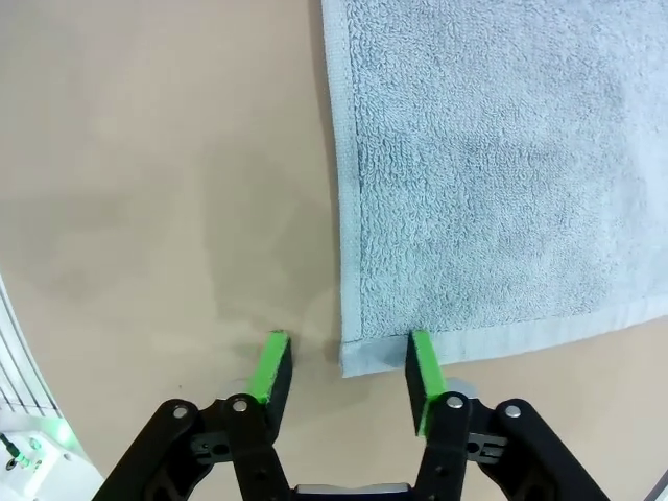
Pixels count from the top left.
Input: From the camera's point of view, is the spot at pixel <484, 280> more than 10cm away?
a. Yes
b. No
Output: a
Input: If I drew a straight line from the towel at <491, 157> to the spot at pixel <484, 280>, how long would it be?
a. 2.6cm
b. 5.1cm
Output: b
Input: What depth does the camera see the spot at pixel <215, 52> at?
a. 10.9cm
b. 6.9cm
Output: a
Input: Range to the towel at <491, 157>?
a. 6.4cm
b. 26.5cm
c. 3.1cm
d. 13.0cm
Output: d
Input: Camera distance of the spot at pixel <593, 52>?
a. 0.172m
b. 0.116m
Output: b
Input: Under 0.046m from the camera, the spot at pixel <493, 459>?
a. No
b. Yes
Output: a
